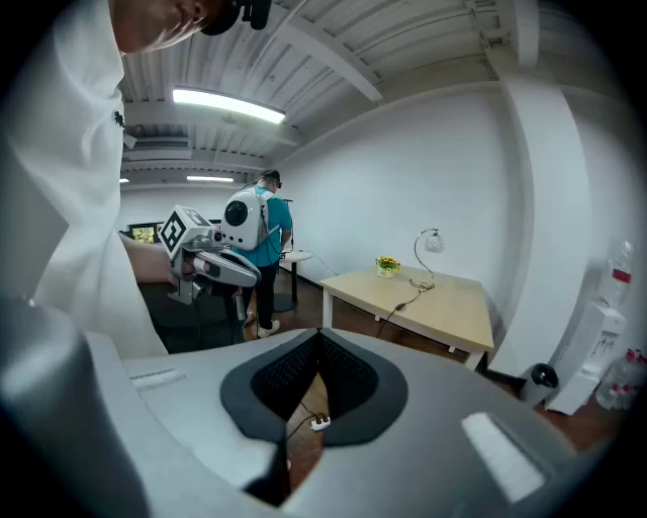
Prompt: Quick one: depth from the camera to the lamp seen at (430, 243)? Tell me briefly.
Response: The lamp seen at (430, 243) sits 0.847 m from the camera.

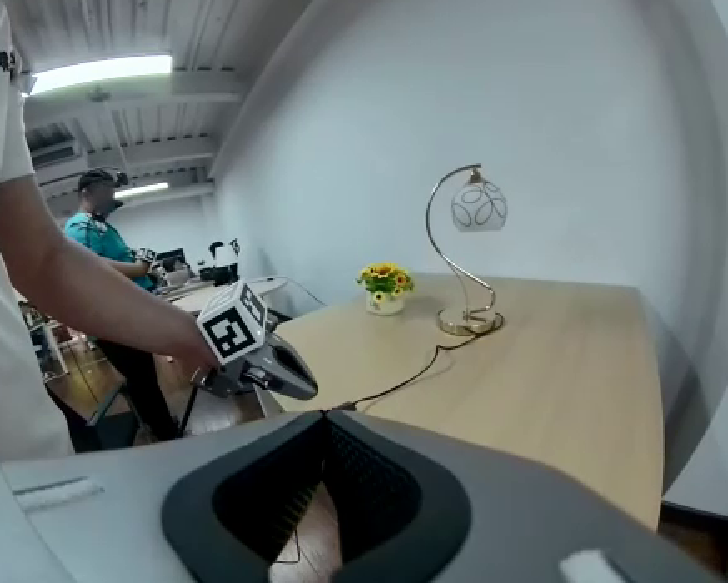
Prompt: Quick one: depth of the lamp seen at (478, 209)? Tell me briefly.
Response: The lamp seen at (478, 209) sits 0.514 m from the camera.

